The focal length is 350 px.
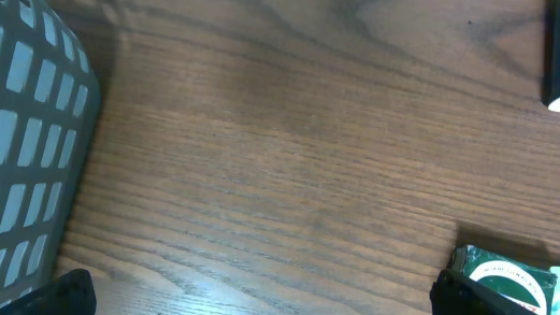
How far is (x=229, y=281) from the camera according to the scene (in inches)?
10.77

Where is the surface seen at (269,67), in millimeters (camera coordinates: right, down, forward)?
(-9, -74, 290)

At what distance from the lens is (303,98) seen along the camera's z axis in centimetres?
28.9

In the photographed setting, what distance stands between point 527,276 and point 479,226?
0.151ft

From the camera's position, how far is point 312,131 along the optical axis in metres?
0.287

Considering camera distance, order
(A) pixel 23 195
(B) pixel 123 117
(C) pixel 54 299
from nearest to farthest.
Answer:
(C) pixel 54 299 < (A) pixel 23 195 < (B) pixel 123 117

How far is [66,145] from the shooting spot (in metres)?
0.224

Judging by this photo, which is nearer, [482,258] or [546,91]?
[482,258]

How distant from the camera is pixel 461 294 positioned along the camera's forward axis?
0.266 ft

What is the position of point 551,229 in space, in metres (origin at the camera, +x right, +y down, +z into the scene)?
(0.217, 0.058, 0.287)

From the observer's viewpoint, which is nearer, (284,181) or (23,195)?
(23,195)

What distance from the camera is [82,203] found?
27.4cm

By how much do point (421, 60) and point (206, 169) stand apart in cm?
19.8

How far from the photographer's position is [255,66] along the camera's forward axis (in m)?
0.290

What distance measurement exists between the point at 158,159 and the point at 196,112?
0.162 ft

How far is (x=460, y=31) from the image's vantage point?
299mm

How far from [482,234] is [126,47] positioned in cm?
32.8

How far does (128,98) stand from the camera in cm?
28.3

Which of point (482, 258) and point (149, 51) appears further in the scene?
point (149, 51)

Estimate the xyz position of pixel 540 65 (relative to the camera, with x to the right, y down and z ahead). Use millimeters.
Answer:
(213, -76, 299)

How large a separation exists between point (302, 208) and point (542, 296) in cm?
17.8

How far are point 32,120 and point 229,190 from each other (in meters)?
0.144

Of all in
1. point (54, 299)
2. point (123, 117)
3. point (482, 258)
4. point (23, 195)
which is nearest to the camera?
point (54, 299)
